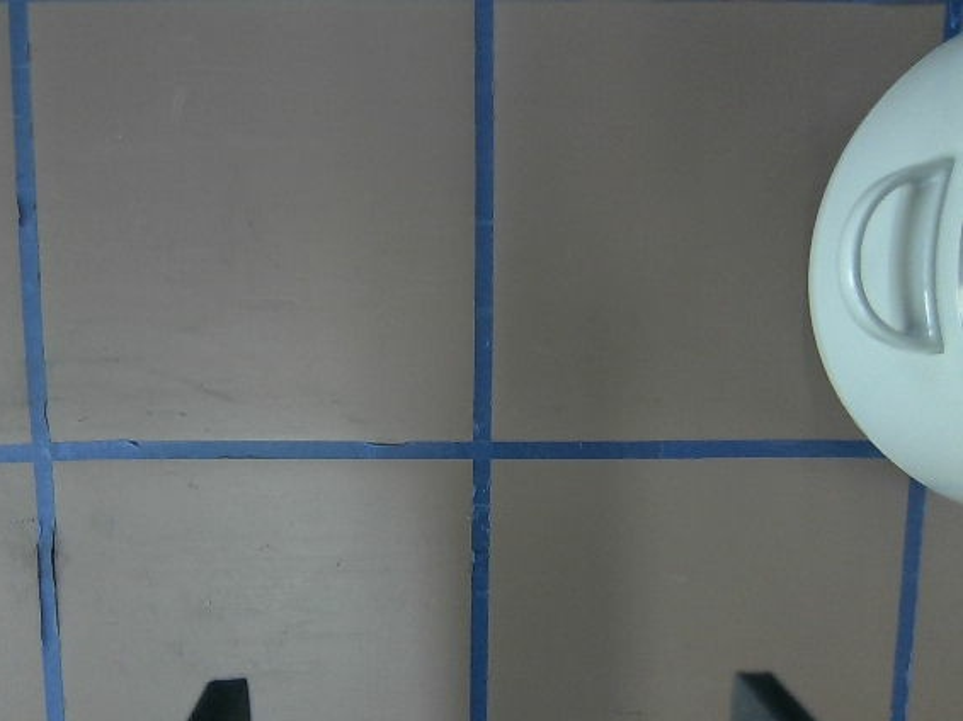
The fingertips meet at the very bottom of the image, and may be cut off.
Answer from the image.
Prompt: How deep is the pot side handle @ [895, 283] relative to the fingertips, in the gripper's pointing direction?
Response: 163 mm forward.

